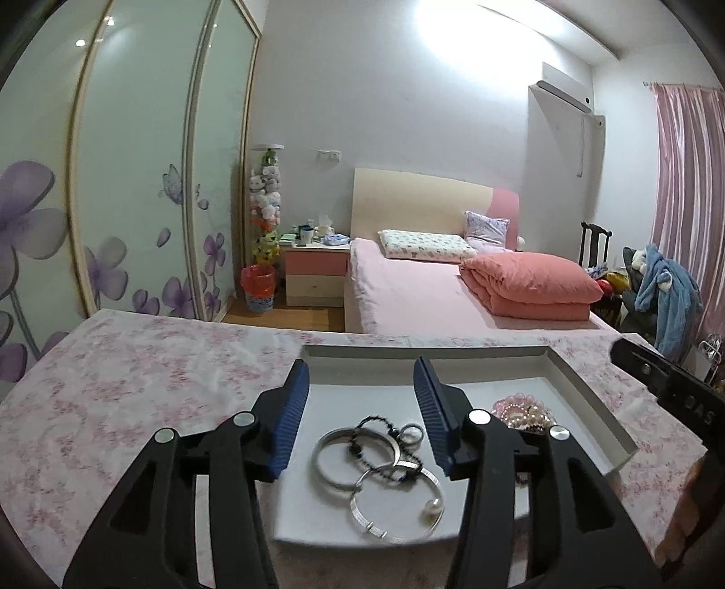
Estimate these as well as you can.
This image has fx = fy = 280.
Weighing pixel (x=199, y=233) against pixel (x=270, y=63) for camera distance, the nearer is pixel (x=199, y=233).
From pixel (x=319, y=486) to pixel (x=199, y=233) it is 1.59 meters.
From the lens, pixel (x=504, y=106) is about 1.88 meters away.
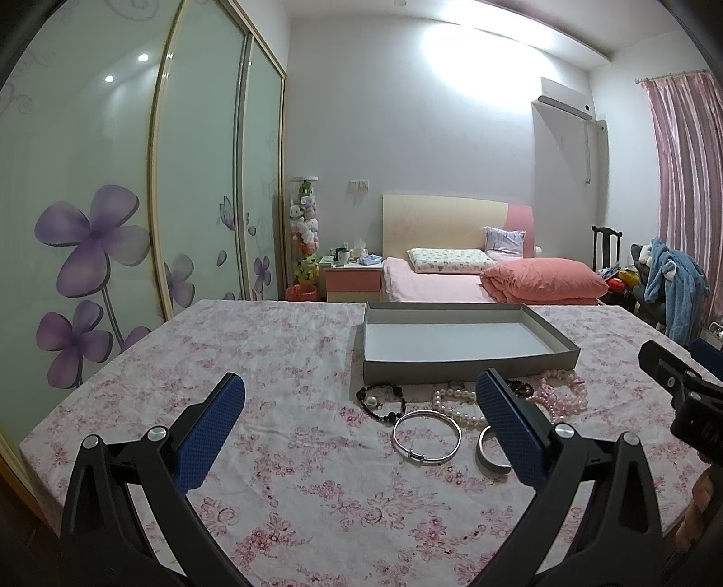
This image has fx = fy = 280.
Weighing pixel (x=235, y=82) against pixel (x=502, y=76) for camera distance, the nearer is pixel (x=235, y=82).
From pixel (x=369, y=249) to pixel (x=171, y=353) it is 2.20 meters.
From the lens, pixel (x=570, y=195) is about 2.26 meters away.
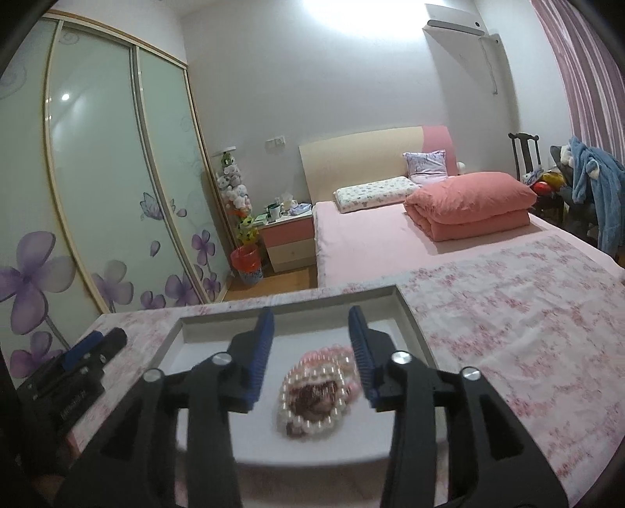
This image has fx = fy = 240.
Weighing pixel (x=437, y=290) against pixel (x=483, y=125) for camera distance, the nearer is pixel (x=437, y=290).
From pixel (x=483, y=125) to pixel (x=188, y=83) it is 3.14 meters.
From the lens, pixel (x=294, y=228) is about 1.99 meters away.
